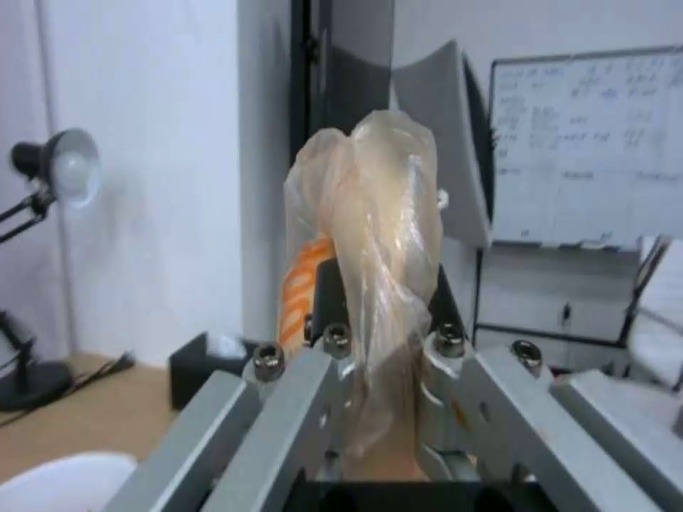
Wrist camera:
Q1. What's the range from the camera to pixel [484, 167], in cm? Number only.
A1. 152.2

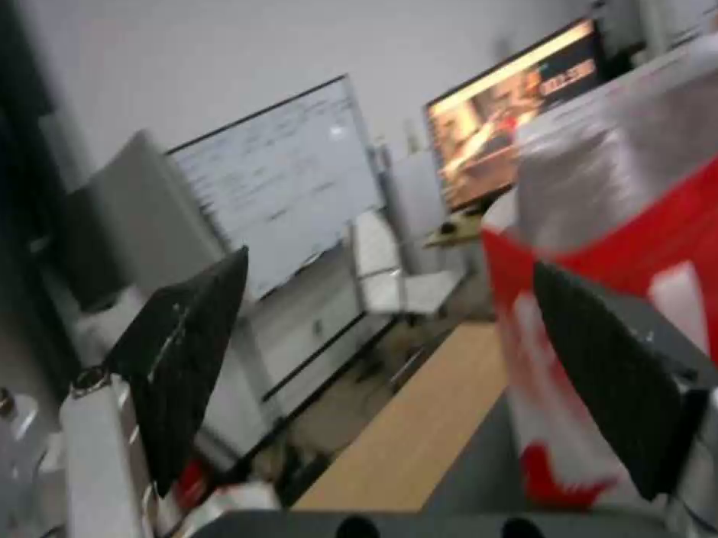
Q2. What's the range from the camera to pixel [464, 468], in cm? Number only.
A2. 57.0

